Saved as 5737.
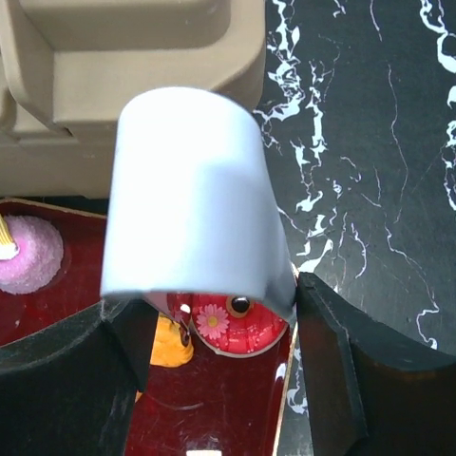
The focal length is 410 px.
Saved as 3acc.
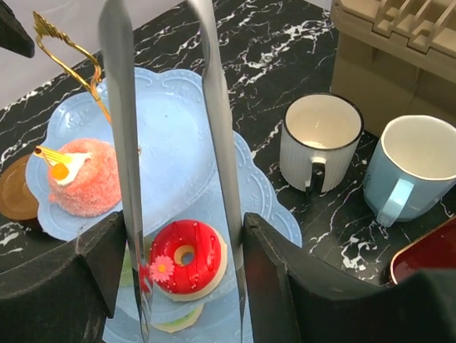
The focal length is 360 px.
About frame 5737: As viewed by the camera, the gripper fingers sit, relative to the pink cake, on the right.
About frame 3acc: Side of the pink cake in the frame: left.
